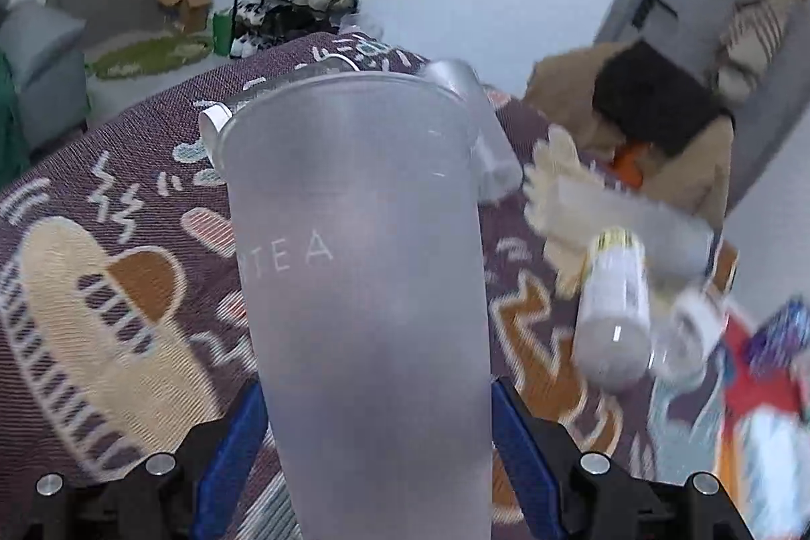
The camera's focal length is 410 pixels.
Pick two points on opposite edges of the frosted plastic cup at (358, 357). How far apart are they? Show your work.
Actual span ≈ 6.4 cm
Edges: (257, 364), (489, 350)
Apparent span = √((489 − 257)² + (364 − 350)²) = 232 px
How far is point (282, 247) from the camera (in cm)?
10.0
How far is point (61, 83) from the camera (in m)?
1.040
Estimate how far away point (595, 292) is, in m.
0.286
